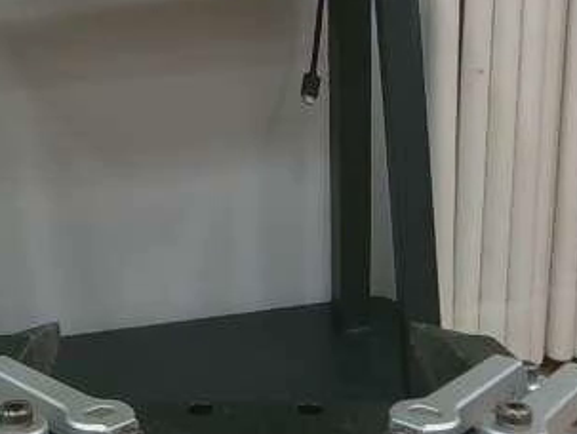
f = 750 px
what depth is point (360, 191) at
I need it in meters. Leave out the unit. 0.935
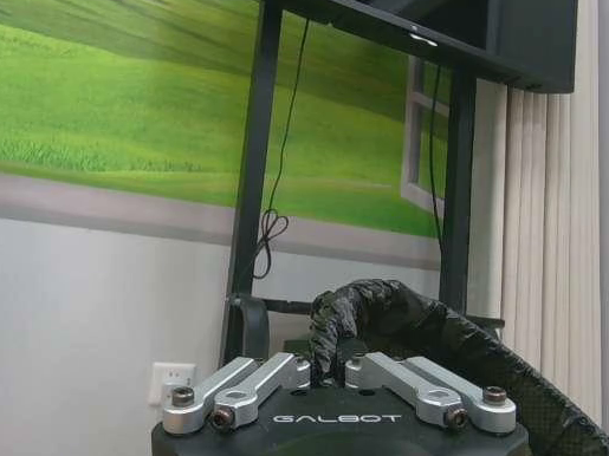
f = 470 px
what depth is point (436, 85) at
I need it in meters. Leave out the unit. 1.251
